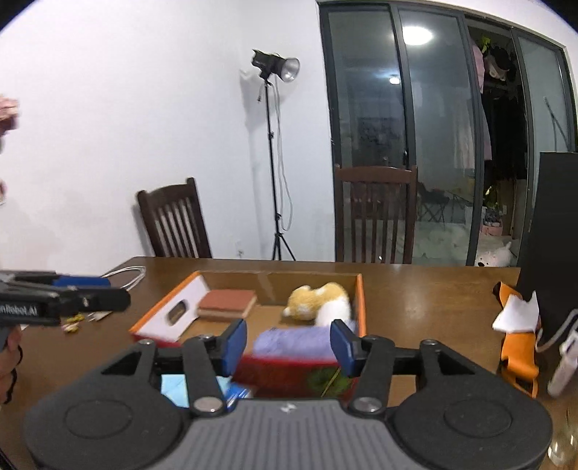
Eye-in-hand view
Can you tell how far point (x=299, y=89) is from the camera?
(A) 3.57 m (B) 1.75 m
(B)
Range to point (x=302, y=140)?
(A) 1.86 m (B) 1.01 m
(A)
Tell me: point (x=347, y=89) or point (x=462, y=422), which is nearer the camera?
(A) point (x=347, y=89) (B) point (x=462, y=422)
(B)
